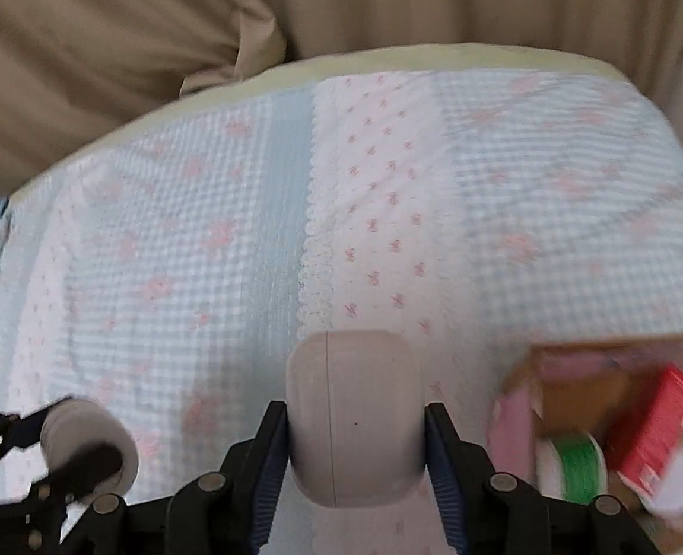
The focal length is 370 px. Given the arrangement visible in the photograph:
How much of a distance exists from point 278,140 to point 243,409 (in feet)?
1.19

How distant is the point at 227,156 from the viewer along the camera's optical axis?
0.50 m

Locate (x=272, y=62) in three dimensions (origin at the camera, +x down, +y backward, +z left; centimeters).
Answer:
(-42.0, -60.4, 13.4)

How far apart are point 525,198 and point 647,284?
174 millimetres

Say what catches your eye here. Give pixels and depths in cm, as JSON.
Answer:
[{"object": "pink box", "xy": [517, 426], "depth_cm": 22.2}, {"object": "red carton", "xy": [650, 431], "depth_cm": 17.6}, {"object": "green-lidded tub", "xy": [579, 467], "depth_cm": 19.2}, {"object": "white rounded case", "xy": [356, 420], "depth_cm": 10.8}, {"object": "jar", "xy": [84, 423], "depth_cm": 13.0}]

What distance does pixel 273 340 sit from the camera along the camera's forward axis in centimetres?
36.3

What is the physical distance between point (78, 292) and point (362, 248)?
0.44 meters

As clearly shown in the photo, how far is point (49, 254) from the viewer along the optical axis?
52.4cm

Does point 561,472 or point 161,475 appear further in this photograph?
point 161,475

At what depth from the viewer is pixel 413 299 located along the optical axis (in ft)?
1.15

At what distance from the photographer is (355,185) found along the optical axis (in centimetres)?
42.4

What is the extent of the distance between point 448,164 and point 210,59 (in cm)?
53.4

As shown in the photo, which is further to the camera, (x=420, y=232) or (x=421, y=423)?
(x=420, y=232)

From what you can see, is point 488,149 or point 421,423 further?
point 488,149

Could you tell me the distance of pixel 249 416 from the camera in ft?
1.09

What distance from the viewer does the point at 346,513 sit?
27.5 centimetres

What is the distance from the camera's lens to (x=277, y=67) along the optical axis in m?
0.60

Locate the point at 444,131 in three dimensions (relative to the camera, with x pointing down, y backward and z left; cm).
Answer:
(-19.5, -43.6, -13.2)
